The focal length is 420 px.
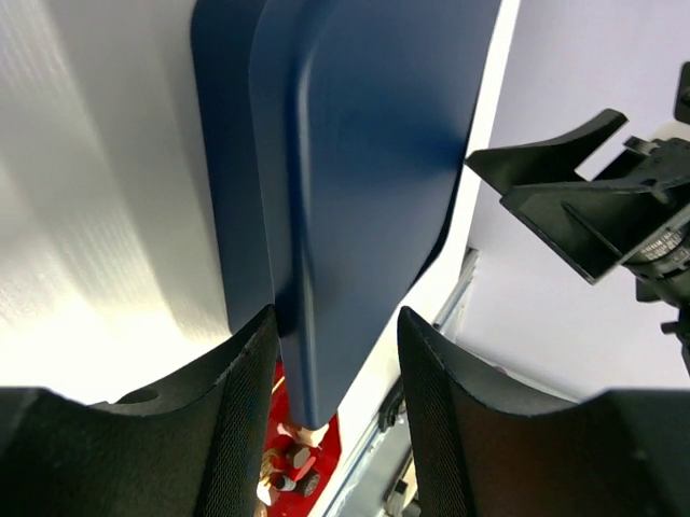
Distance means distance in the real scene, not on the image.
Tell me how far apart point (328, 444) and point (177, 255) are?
0.999 feet

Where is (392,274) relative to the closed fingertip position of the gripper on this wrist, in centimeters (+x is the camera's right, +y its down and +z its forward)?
(2.7, -1.1, 6.7)

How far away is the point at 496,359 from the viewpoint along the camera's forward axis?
1.017 meters

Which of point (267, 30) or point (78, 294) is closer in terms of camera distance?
point (267, 30)

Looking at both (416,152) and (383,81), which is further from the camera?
(416,152)

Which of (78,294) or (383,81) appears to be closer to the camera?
(383,81)

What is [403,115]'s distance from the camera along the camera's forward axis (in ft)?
0.500

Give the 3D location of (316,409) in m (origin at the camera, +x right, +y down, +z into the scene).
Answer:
(-0.012, 0.062, 0.176)

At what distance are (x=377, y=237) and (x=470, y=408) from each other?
11.6 cm

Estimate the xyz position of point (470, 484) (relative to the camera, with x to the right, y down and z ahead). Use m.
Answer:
(0.019, 0.034, 0.065)

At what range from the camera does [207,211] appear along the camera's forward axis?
7.42 inches

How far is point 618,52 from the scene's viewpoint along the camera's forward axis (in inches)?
22.23

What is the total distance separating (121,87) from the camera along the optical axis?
0.448ft

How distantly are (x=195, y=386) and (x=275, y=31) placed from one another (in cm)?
7.7

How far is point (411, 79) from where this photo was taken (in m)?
0.146

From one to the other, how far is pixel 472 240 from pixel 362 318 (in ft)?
2.346

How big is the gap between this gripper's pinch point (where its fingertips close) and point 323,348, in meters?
0.017

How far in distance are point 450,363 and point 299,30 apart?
0.079 metres

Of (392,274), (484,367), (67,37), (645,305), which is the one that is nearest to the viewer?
(484,367)

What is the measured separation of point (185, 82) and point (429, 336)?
0.416ft

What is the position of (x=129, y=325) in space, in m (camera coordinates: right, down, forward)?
(-0.089, 0.027, 0.172)

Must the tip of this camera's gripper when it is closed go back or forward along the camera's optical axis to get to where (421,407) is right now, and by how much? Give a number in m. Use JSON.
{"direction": "back", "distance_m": 0.055}

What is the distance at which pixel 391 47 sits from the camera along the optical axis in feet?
0.408

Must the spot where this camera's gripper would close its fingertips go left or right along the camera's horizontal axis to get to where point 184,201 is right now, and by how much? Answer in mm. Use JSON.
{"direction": "left", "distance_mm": 64}

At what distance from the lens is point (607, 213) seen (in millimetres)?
252

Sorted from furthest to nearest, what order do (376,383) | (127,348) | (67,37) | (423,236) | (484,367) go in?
(376,383)
(423,236)
(127,348)
(67,37)
(484,367)

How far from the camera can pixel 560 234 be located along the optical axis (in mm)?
259
